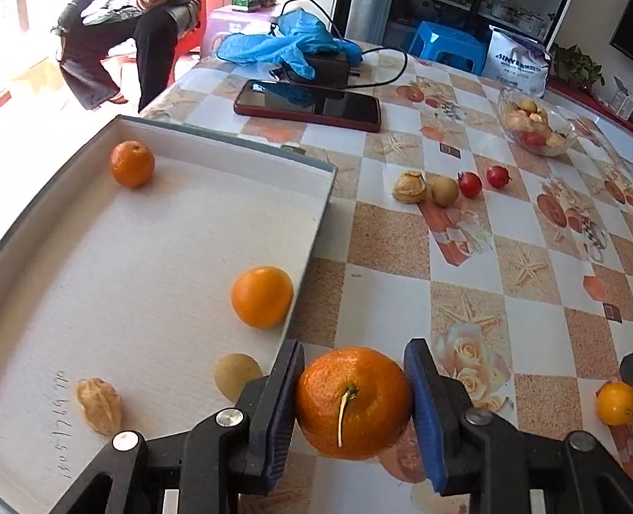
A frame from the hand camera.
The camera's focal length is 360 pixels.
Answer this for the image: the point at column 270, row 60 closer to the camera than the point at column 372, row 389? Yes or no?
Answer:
No.
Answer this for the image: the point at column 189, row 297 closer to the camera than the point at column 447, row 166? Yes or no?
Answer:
Yes.
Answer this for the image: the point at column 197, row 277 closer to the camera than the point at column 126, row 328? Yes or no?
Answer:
No.
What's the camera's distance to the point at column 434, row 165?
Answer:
33 centimeters.
